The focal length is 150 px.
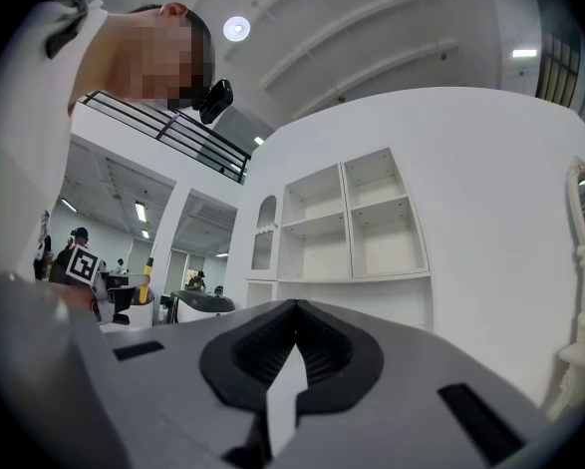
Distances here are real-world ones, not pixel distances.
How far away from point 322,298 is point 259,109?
4413 millimetres

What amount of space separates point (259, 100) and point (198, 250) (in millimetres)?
6147

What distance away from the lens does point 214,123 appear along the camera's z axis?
2.502 m

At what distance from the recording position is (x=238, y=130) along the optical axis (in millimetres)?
3668

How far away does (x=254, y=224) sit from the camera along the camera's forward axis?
3.567 feet

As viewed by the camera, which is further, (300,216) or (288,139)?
(288,139)

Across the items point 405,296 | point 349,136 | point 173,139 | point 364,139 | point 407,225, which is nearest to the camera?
point 405,296

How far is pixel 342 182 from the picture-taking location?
0.728m

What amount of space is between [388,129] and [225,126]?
13.959 ft

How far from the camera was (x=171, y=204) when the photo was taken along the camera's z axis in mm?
1620

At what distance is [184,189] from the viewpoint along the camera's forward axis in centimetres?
175.1

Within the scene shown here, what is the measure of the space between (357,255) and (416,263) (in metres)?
0.318

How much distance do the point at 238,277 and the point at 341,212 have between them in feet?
4.649

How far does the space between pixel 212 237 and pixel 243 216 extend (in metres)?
3.045

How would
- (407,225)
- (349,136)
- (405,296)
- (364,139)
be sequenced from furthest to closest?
(349,136)
(364,139)
(407,225)
(405,296)

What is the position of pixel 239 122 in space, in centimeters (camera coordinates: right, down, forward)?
(-146.1, -302.8, 338.0)

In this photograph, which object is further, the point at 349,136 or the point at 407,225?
the point at 349,136

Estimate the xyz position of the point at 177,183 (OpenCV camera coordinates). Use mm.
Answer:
(-1543, -673, 1682)

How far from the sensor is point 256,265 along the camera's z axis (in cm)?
93.2

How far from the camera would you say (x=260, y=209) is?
3.598ft

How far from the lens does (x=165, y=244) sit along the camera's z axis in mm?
1506

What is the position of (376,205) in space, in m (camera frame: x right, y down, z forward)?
(0.367, -0.128, 0.598)

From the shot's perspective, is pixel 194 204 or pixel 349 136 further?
pixel 194 204
